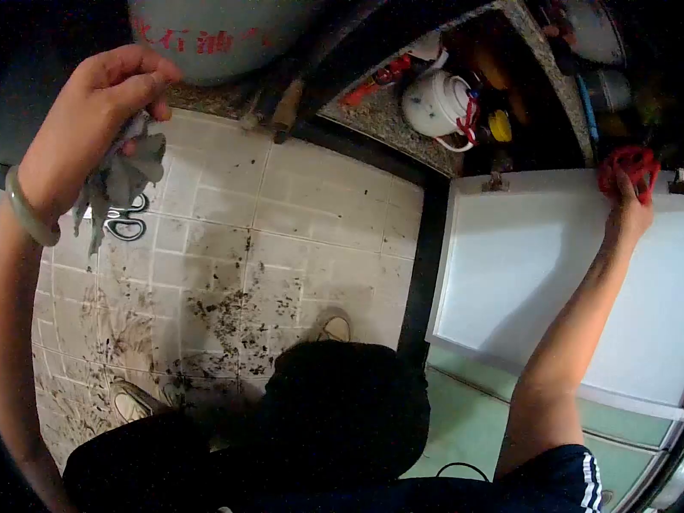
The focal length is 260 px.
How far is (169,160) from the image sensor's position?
14.06 inches

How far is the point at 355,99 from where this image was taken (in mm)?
372

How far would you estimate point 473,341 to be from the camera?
0.44 meters

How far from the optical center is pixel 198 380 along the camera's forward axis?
0.42m

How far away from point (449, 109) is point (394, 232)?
325mm

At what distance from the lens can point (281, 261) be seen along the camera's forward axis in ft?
1.62

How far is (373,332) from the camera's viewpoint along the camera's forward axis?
2.005ft

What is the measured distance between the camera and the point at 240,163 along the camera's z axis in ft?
1.41

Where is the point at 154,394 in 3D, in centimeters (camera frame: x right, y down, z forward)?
(-37.7, 27.0, 36.6)

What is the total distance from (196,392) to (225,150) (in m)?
0.47

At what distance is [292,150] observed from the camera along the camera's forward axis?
0.48m

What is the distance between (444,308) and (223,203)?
0.47 metres

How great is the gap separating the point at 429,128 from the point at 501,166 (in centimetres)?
16.3

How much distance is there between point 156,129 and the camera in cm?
33.7

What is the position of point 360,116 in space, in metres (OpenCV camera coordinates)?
(0.027, -0.229, 0.385)

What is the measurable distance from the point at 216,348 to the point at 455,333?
0.47m

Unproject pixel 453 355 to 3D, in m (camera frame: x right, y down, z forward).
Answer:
(0.225, 0.204, 0.474)
